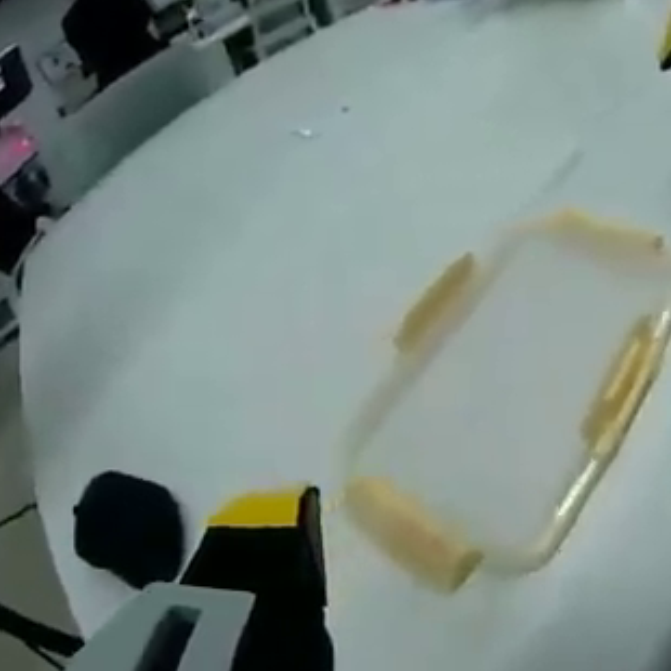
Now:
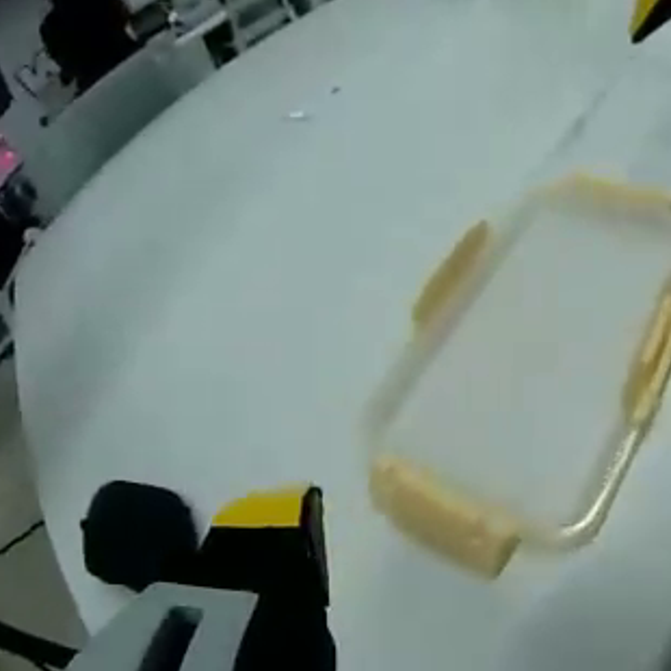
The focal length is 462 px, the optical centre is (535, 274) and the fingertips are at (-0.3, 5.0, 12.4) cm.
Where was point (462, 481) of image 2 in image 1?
[430, 500]
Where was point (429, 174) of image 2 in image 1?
[426, 201]
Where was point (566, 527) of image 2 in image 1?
[525, 548]
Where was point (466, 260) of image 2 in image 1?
[450, 292]
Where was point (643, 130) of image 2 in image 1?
[636, 168]
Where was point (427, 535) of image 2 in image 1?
[393, 550]
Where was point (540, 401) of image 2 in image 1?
[508, 429]
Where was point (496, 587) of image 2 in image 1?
[456, 602]
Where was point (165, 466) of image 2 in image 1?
[159, 462]
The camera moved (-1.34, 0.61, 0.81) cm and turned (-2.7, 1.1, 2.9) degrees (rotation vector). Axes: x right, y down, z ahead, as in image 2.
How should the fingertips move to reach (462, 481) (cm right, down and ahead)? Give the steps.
Same point in image 1: (430, 500)
Lens distortion: too large to triangulate
Depth by eye ≈ 16.8 cm
Right of the camera ≈ -2.9 cm
Down from the camera ≈ 8.2 cm
Offset = (right, down, depth) − fingertips = (-2.9, 8.2, 16.8) − (-0.3, 5.0, 12.4) = (-2.6, 3.2, 4.4) cm
Would closing now pinch that exact spot? no
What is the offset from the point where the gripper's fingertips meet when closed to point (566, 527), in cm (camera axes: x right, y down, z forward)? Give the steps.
Same point in image 1: (525, 548)
Lens distortion: too large to triangulate
Depth by eye ≈ 15.1 cm
Right of the camera ≈ 1.1 cm
Down from the camera ≈ 9.3 cm
Offset = (right, down, depth) − fingertips = (1.1, 9.3, 15.1) − (-0.3, 5.0, 12.4) = (1.4, 4.3, 2.7) cm
Would closing now pinch that exact spot? no
